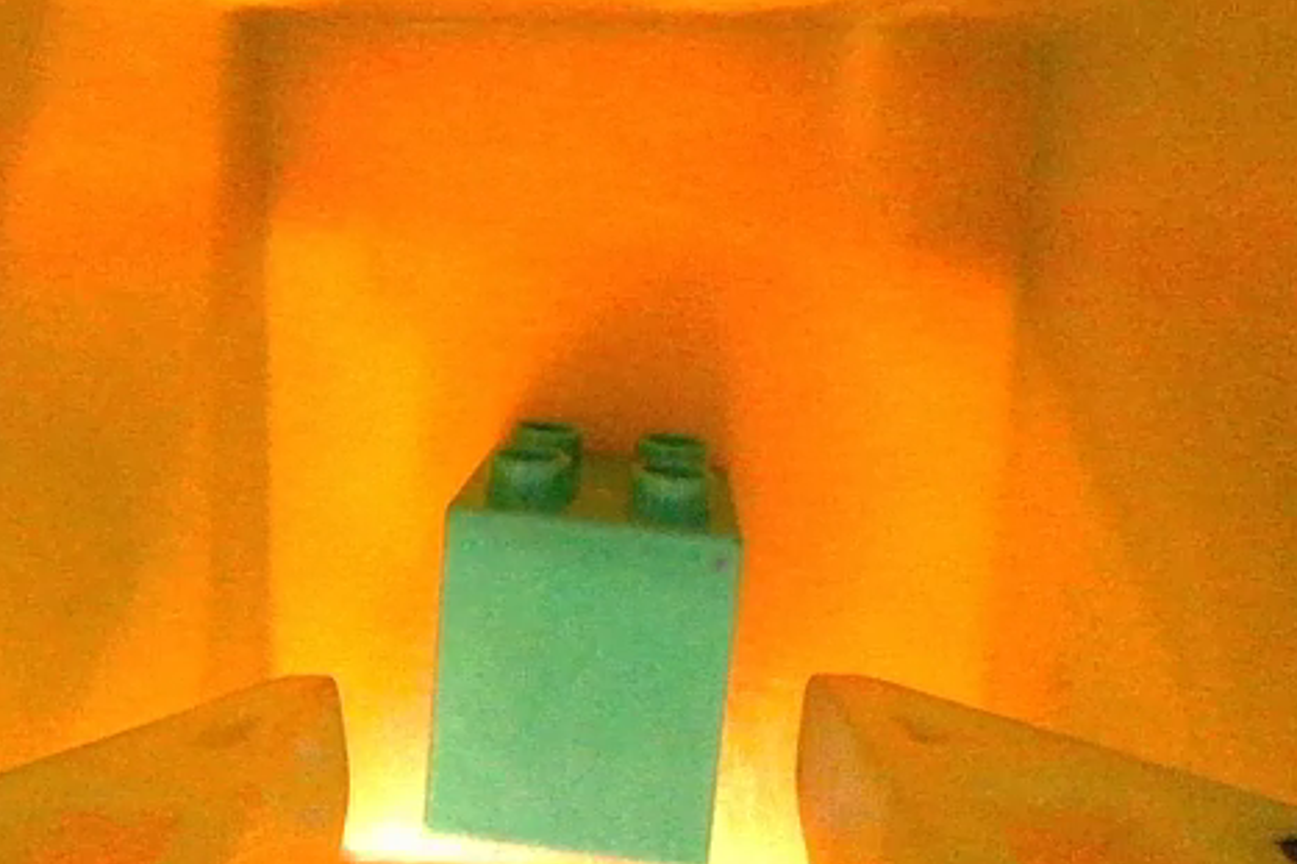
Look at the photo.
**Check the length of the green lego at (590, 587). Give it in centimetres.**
around 4.5 centimeters

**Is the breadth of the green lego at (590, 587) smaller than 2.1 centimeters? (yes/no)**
No

